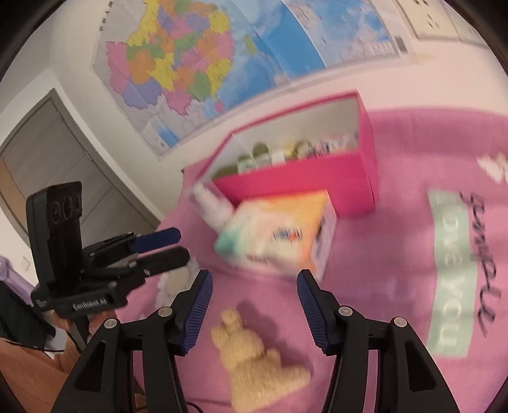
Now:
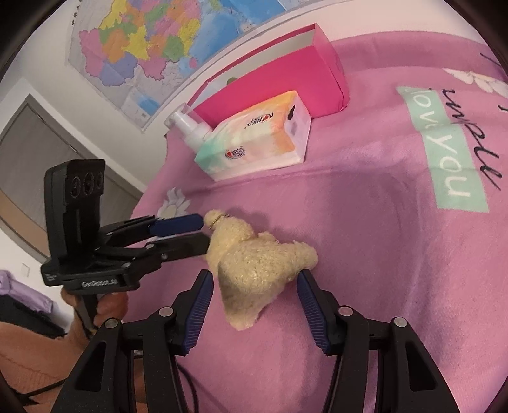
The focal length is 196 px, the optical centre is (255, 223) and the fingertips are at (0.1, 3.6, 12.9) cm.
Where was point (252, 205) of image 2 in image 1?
[266, 307]
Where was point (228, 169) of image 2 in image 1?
[247, 264]
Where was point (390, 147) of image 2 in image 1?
[404, 285]
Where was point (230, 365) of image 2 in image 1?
out of view
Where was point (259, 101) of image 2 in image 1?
[288, 193]
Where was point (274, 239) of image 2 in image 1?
[278, 361]
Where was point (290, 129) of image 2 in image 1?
[316, 251]
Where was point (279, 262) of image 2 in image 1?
[279, 390]
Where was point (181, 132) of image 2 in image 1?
[201, 208]
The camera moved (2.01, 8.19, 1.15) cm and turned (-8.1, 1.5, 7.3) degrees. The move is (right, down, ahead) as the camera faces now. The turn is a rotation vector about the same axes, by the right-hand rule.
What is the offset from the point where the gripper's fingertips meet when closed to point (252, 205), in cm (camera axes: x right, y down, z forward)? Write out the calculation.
In image 1: (266, 307)
Lens distortion: too large to triangulate
Depth by eye ≈ 20.0 cm
Right of the camera = (x - centre x) × depth / focal length = (252 - 255) × 20.0 / 196 = -0.3 cm
Down from the camera = (y - centre y) × depth / focal length = (205 - 223) × 20.0 / 196 = -1.8 cm
Offset = (right, down, depth) - fingertips = (-0.3, -1.8, 20.0) - (0.1, 3.6, 12.9) = (-0.4, -5.4, 7.1) cm
Would closing now pinch that exact spot? no
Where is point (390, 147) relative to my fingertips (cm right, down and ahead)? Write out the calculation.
In image 1: (404, 285)
Lens distortion: too large to triangulate
Depth by eye ≈ 12.4 cm
Right of the camera ≈ 11.1 cm
Down from the camera ≈ -6.3 cm
Offset = (right, down, depth) - fingertips = (11.1, -6.3, 12.4) - (0.1, 3.6, 12.9) = (11.0, -9.9, -0.5) cm
Would closing now pinch that exact spot? no
